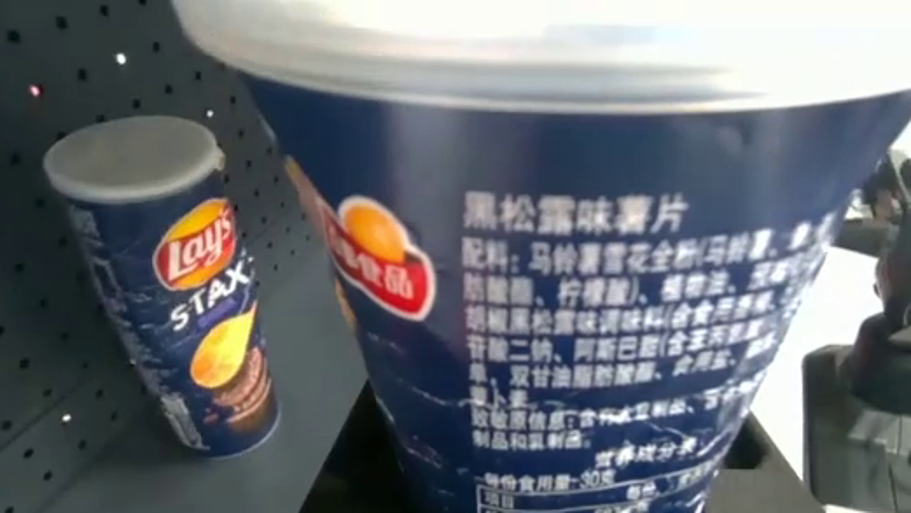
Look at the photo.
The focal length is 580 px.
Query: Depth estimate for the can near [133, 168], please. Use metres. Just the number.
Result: 0.253
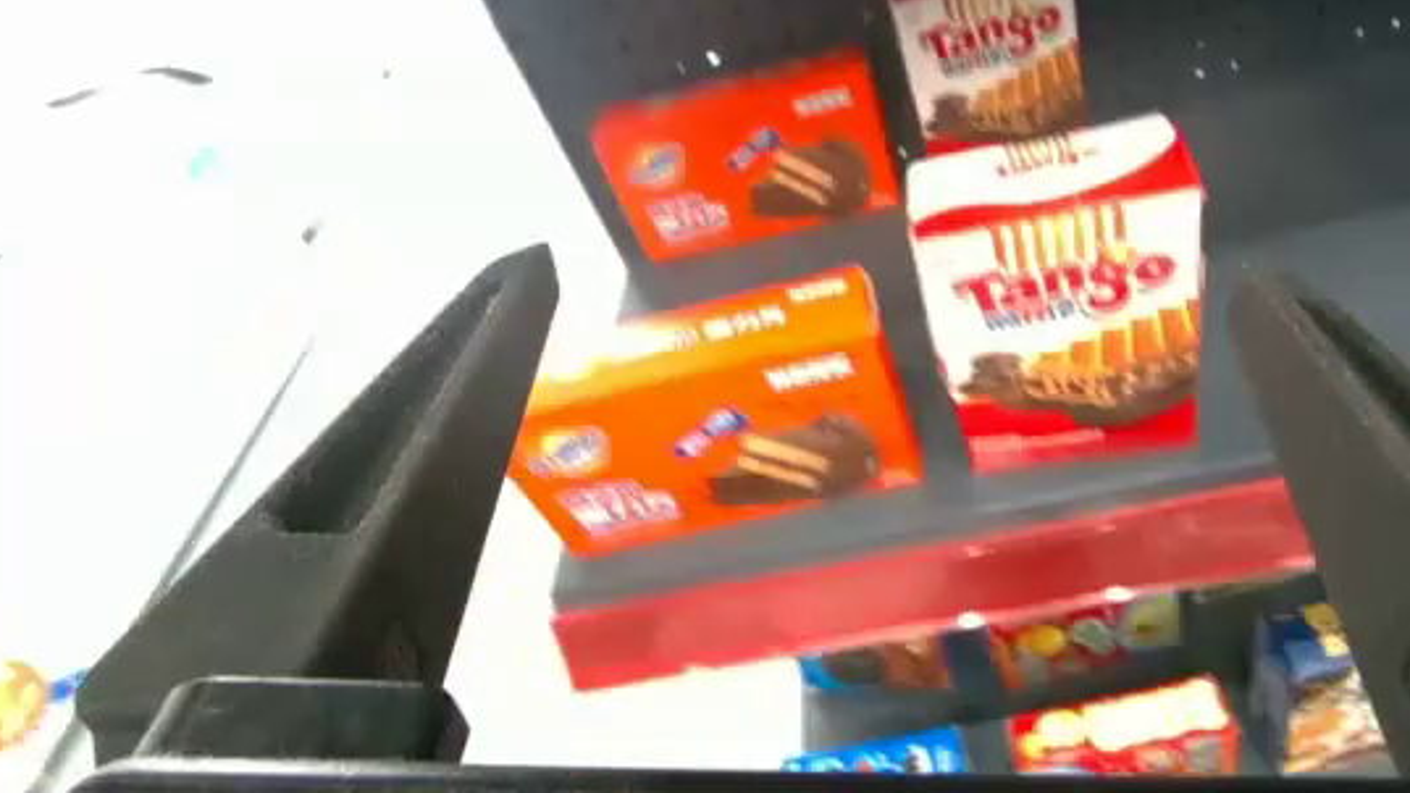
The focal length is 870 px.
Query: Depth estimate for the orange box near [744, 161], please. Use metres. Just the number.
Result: 0.509
